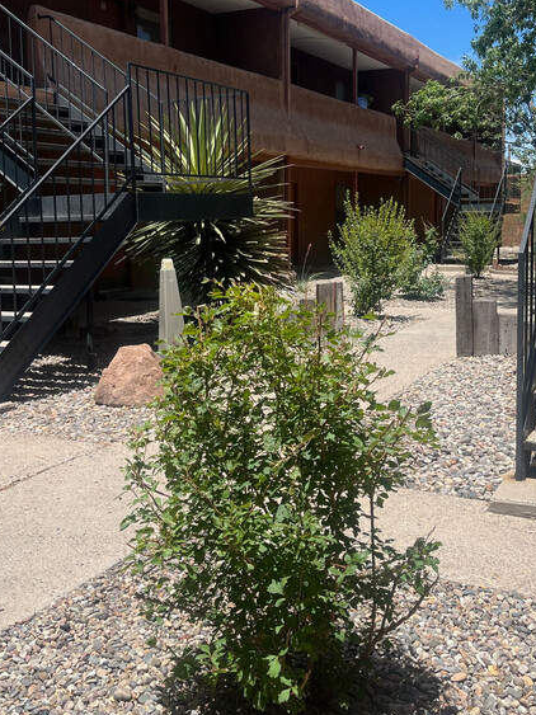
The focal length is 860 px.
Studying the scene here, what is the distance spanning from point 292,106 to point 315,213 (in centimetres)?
726

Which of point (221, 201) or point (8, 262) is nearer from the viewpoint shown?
point (8, 262)

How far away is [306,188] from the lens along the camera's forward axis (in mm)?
23647

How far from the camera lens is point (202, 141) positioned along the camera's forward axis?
984 centimetres

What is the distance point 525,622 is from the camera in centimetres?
321

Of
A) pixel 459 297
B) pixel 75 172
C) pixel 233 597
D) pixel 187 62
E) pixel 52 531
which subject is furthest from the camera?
pixel 187 62

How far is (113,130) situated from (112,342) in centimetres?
257

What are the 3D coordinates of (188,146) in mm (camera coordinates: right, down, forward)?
(-921, -2447, 9767)

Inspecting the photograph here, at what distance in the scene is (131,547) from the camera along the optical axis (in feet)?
13.1

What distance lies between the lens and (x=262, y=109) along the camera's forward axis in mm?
15871

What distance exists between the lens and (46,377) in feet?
25.9

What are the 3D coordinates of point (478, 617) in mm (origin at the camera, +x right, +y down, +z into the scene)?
(772, 953, 3259)

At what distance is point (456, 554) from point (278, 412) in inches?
68.4

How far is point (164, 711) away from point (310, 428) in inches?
39.5

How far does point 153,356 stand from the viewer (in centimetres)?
717

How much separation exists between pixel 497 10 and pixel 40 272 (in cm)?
989

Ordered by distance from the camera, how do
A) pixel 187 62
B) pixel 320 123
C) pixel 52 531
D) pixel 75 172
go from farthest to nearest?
1. pixel 320 123
2. pixel 187 62
3. pixel 75 172
4. pixel 52 531

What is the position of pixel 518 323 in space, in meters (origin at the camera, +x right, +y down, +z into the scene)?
(1.31, -0.18, 4.51)

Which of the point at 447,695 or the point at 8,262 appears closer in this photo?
the point at 447,695

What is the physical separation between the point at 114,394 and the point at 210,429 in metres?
4.43

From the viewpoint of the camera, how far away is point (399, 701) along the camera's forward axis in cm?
272

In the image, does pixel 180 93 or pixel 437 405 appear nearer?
pixel 437 405

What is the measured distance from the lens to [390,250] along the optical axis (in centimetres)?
1159
